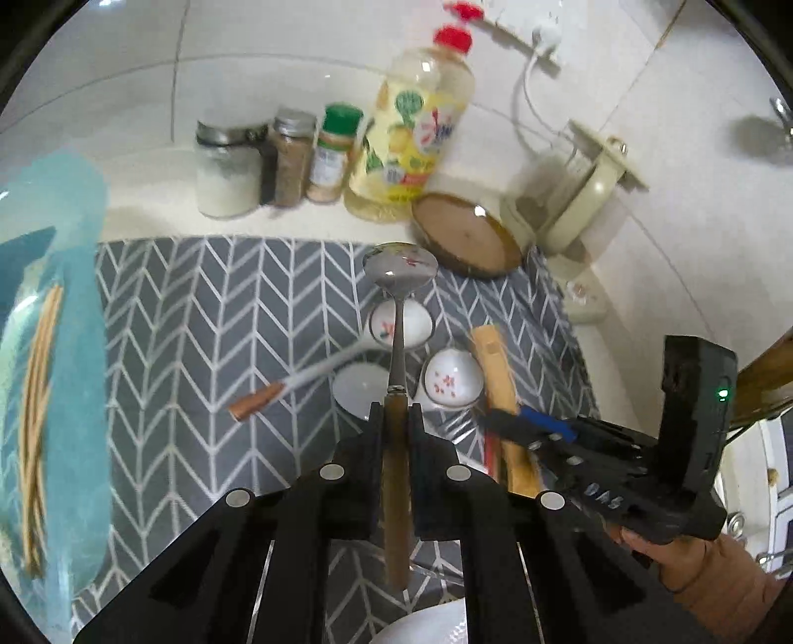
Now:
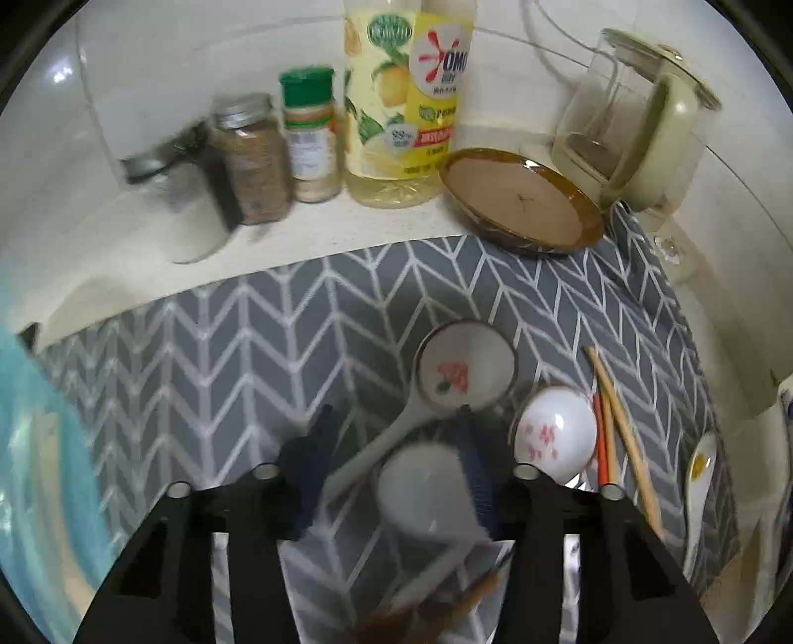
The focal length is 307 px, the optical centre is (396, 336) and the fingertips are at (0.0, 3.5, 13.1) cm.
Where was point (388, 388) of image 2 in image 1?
[350, 329]
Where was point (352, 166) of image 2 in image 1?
[354, 186]
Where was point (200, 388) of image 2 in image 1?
[219, 302]
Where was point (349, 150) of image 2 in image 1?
[355, 173]
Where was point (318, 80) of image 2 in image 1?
[350, 119]
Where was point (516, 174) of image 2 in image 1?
[467, 217]
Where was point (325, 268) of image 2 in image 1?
[321, 247]
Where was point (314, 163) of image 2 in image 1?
[329, 176]
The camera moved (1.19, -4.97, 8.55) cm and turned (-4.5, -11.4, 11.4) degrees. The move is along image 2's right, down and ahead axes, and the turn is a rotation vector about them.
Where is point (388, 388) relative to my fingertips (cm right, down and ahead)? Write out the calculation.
Same point in image 1: (350, 329)
Lens distortion: small
Without the rotation = (350, 329) rotated by (4.5, 11.4, -11.4) degrees = (408, 308)
Disparity in y = 308 - 388 = -80 px
Pixels from centre = 308 - 336 = -28 px
Depth = (focal length * move down - pixels from centre * move ahead) / disparity = (307 * (-4.97) - (-28) * 8.55) / (-80) = (-1525.79 - (-239.4)) / (-80) = -1286.39 / (-80) = 16.1 cm
Right of the camera = (x - centre x) * depth / focal length = (388 - 396) * 16.1 / 307 = -0.4 cm
Down from the camera = (y - centre y) * depth / focal length = (388 - 336) * 16.1 / 307 = 2.7 cm
From the fingertips = (right, down, depth) - fingertips = (-0.4, 2.7, 16.1) - (0.0, 3.5, 13.1) = (-0.4, -0.8, 3.0) cm
Is that point where the fingertips would close? no
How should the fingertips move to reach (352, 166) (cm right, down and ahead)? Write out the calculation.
Same point in image 1: (354, 186)
Lens distortion: too large to triangulate
Estimated depth: about 20.5 cm
Right of the camera: about -3.3 cm
Down from the camera: about -12.9 cm
From the fingertips = (right, down, depth) - fingertips = (-3.3, -12.9, 20.5) - (0.0, 3.5, 13.1) = (-3.3, -16.4, 7.4) cm
Is that point where the fingertips would close? no
